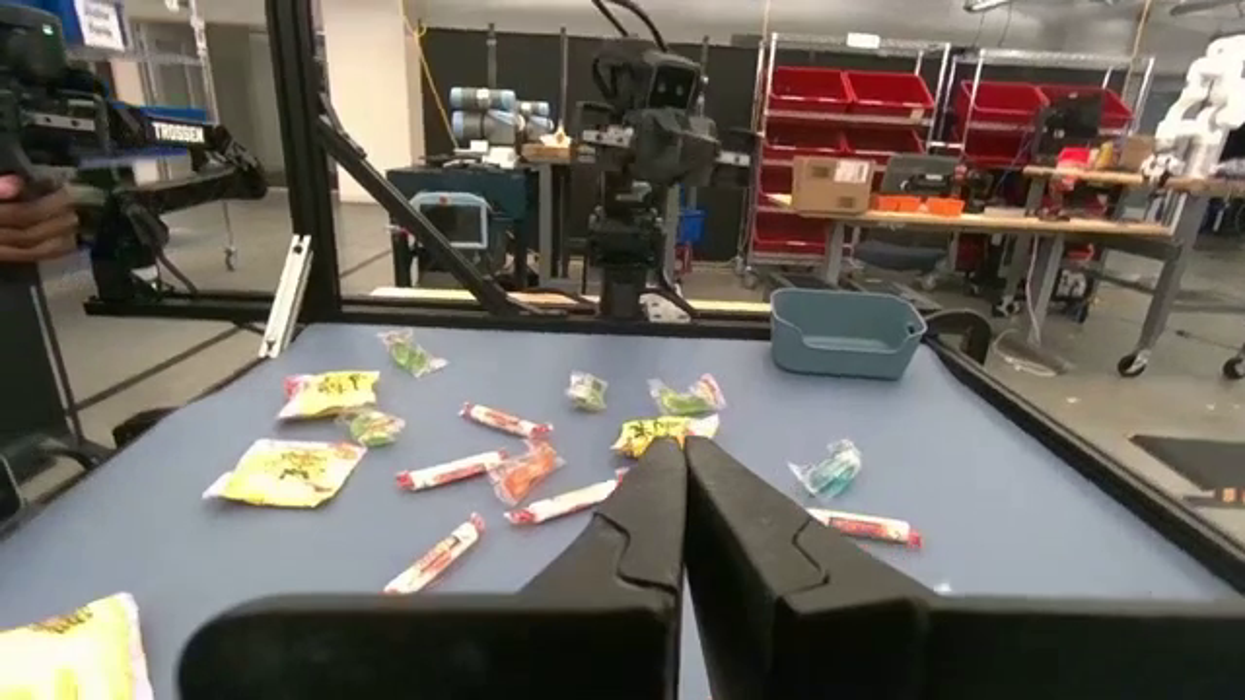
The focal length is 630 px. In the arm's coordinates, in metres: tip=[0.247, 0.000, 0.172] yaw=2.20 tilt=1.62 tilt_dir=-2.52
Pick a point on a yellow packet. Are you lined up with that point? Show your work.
Yellow packet: at (71, 658)
Where the gripper would land if lowered vertically: below the picture
Offset right in the picture ≈ -0.243 m
Offset up in the picture ≈ 0.114 m
Picture right, in the arm's axes = (cos(yaw), sin(yaw)) = (cos(2.20), sin(2.20)) = (-0.589, 0.808)
Picture up, in the arm's axes = (-sin(yaw), cos(yaw)) = (-0.808, -0.589)
Move = offset right × picture right + offset up × picture up = -0.243 × (-0.589, 0.808) + 0.114 × (-0.808, -0.589) = (0.051, -0.263) m
New position = tip + move = (0.247, 0.000) + (0.051, -0.263) = (0.298, -0.263) m
Length of the move = √(0.051² + (-0.263)²) = 0.268 m
Lined up (within 0.02 m)? 0.268 ≥ 0.02, so no
